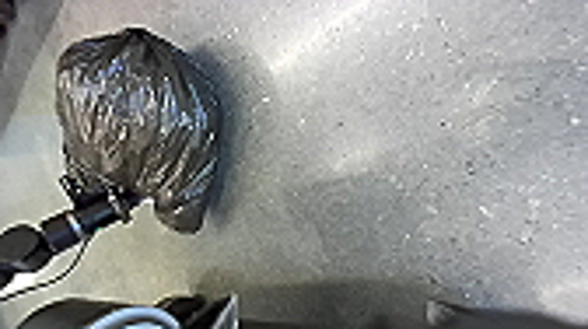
Determine whether the bag is narrower than 10 cm. Write 1 for yes and 0 for no. 0
How far is the bag from where the picture was taken? 45.4 cm
